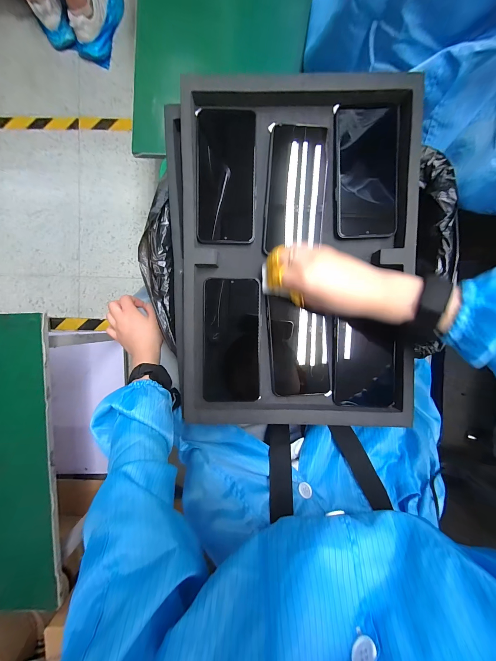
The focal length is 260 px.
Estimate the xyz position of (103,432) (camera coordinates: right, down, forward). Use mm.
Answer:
(-210, 148, 369)

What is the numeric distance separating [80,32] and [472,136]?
1.281m

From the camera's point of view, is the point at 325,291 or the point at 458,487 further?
the point at 458,487

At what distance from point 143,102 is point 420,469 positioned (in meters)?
0.775

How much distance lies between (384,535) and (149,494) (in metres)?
0.232

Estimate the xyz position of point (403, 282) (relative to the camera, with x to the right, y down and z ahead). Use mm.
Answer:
(151, -47, 247)

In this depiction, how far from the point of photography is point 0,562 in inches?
21.05

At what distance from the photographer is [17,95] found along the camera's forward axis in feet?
3.129

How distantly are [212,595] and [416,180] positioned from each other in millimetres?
475

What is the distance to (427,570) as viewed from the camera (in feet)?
0.665

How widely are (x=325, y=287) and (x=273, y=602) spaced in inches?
10.62

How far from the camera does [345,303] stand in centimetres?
25.7

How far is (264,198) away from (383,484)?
0.424m

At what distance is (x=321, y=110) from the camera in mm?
334

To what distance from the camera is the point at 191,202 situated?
0.322 meters

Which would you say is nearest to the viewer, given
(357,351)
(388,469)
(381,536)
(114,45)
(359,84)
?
(381,536)

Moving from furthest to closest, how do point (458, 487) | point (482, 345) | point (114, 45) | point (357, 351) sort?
point (114, 45), point (458, 487), point (357, 351), point (482, 345)

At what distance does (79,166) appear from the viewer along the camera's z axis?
963mm

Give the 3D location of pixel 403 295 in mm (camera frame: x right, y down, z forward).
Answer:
(146, -33, 240)

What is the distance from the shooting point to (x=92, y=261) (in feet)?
3.180

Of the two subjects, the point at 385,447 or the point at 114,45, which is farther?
the point at 114,45

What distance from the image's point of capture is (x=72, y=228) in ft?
3.230

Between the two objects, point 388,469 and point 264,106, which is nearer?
point 264,106
